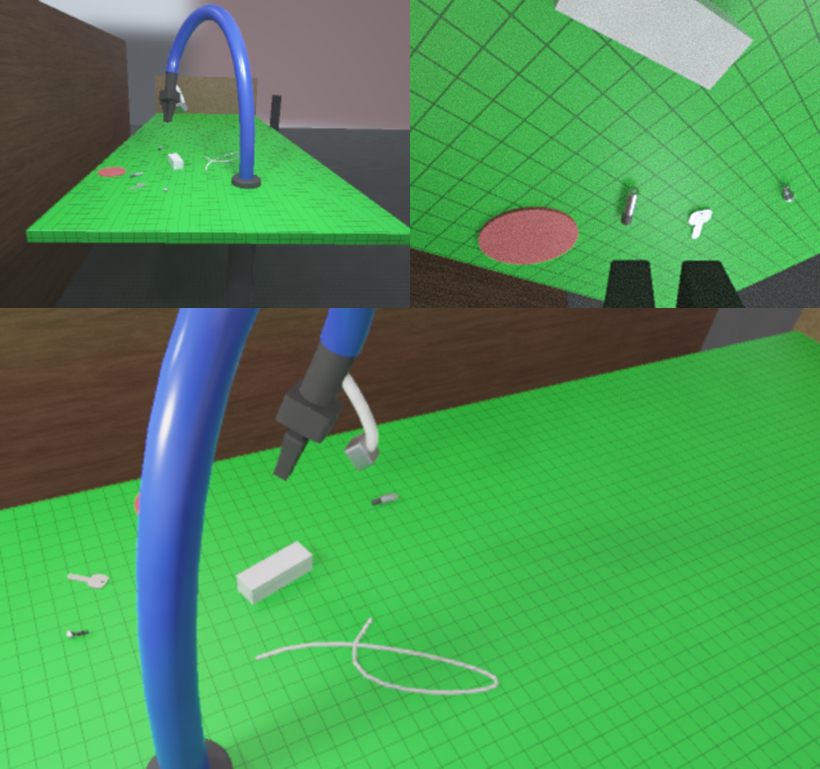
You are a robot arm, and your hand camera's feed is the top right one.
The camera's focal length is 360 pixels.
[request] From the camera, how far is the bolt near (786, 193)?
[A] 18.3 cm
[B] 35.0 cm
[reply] B
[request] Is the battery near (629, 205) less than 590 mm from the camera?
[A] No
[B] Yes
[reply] B
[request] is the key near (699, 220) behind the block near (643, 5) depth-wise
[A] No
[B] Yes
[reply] B
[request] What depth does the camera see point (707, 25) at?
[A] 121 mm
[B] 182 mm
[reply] B
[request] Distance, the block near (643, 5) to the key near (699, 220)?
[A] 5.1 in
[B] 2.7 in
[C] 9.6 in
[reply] C
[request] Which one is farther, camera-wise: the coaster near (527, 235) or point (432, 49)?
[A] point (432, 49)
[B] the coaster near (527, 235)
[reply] B
